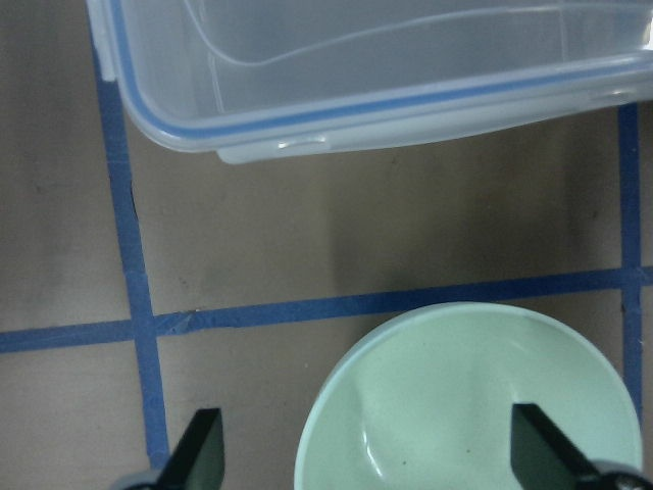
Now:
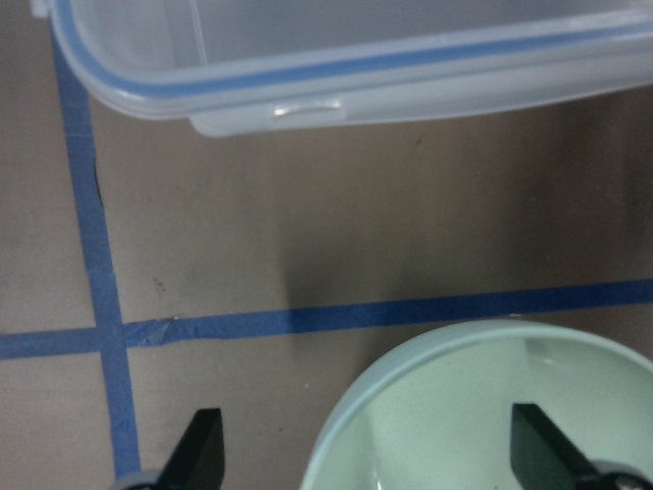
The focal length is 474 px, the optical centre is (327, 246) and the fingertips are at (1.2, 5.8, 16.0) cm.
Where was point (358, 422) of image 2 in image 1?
[347, 392]
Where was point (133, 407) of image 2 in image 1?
[161, 387]
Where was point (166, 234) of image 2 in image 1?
[189, 241]
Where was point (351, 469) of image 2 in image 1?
[343, 435]
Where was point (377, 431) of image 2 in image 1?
[364, 400]
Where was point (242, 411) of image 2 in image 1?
[252, 389]
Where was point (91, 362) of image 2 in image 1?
[127, 349]
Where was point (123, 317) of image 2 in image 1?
[154, 311]
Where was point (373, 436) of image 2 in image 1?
[362, 405]
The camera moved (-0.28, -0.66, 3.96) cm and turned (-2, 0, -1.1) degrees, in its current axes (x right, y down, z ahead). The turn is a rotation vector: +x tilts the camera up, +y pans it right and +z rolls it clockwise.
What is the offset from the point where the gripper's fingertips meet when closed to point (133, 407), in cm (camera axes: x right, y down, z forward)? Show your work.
In image 1: (161, 387)
Lens distortion: small
With the camera's turn undone = (161, 387) rotated by (2, 0, 1.1) degrees = (160, 366)
Shift in y = 366 − 407 = -41 px
Pixels from centre = 366 − 246 = 120 px
Depth = (focal length × move down − pixels from centre × move ahead) / shift = (474 × (-0.66) − 120 × 3.96) / (-41) = (-312.84 − 475.2) / (-41) = -788.04 / (-41) = 19.2 cm
Right of the camera = (x − centre x) × depth / focal length = (133 − 327) × 19.2 / 474 = -7.9 cm
Down from the camera = (y − centre y) × depth / focal length = (407 − 246) × 19.2 / 474 = 6.5 cm
Offset = (right, down, depth) − fingertips = (-7.9, 6.5, 19.2) − (1.2, 5.8, 16.0) = (-9.1, 0.7, 3.2) cm
Is that point where the fingertips would close? no
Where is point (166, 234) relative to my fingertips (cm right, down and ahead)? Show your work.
In image 1: (189, 241)
Lens distortion: small
With the camera's turn undone = (189, 241) rotated by (2, 0, 1.1) degrees = (189, 222)
Shift in x = 189 − 166 = 23 px
Pixels from centre = 189 − 327 = -138 px
Depth = (focal length × move right − pixels from centre × move ahead) / shift = (474 × (-0.28) − (-138) × 3.96) / 23 = (-132.72 − (-546.48)) / 23 = 413.76 / 23 = 18.0 cm
Right of the camera = (x − centre x) × depth / focal length = (166 − 327) × 18.0 / 474 = -6.1 cm
Down from the camera = (y − centre y) × depth / focal length = (234 − 246) × 18.0 / 474 = -0.5 cm
Offset = (right, down, depth) − fingertips = (-6.1, -0.5, 18.0) − (1.2, 5.8, 16.0) = (-7.3, -6.3, 2.0) cm
Is that point where the fingertips would close? no
